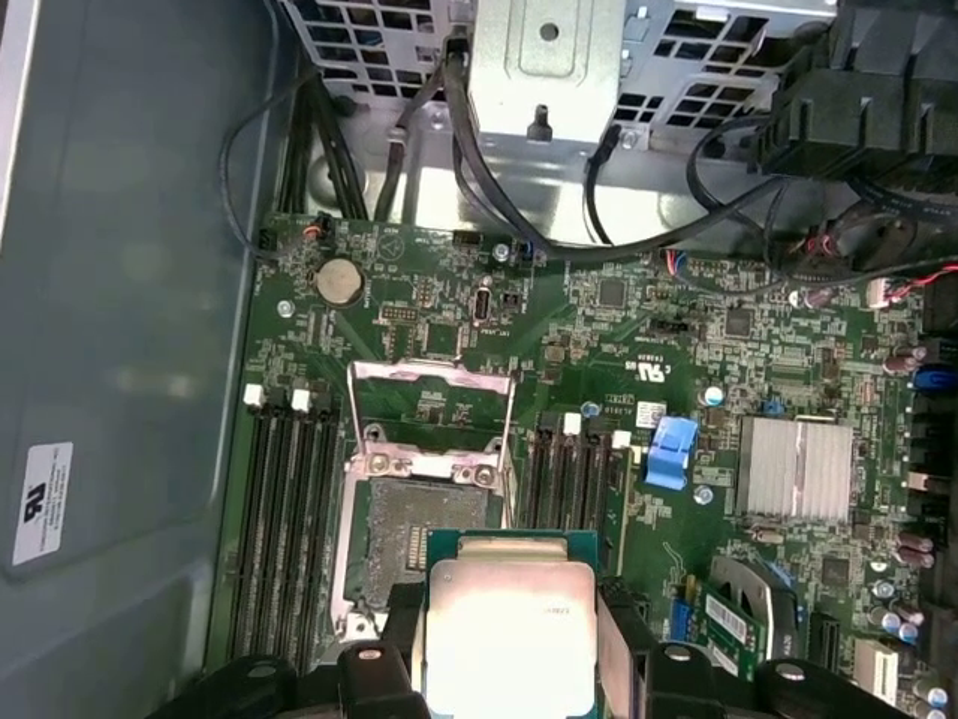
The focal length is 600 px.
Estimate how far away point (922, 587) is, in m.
0.255
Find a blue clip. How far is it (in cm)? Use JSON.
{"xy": [674, 441], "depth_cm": 25.9}
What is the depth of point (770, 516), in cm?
25.6
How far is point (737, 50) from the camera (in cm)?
21.7
